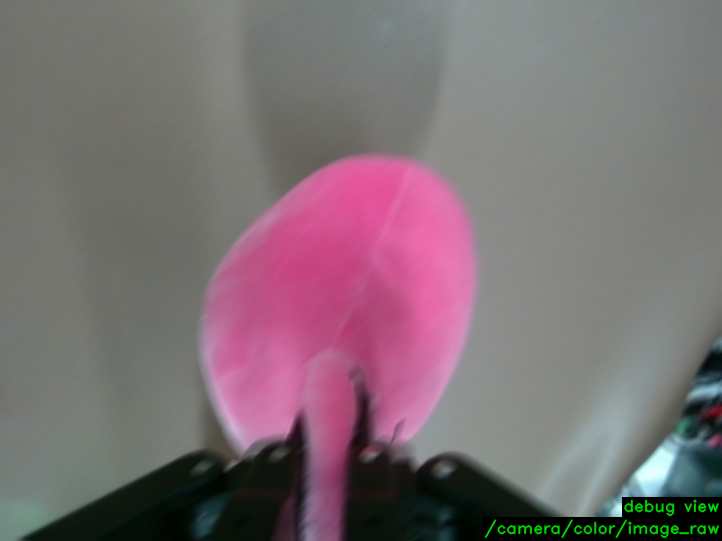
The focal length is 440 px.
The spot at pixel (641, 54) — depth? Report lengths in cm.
Estimated at 32.7cm.
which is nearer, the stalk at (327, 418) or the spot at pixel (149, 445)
The stalk at (327, 418) sits closer.
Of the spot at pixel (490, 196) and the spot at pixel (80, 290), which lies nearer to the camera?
It looks like the spot at pixel (490, 196) is nearer.
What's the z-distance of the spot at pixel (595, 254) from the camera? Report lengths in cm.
40.5cm from the camera.
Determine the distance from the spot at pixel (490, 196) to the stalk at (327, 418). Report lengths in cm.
29.8cm or so.
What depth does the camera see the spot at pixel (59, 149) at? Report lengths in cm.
Depth: 37.4cm.
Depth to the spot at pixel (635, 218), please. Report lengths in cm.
Close to 38.8cm.
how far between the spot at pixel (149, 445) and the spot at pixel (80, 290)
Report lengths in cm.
Around 22.7cm.
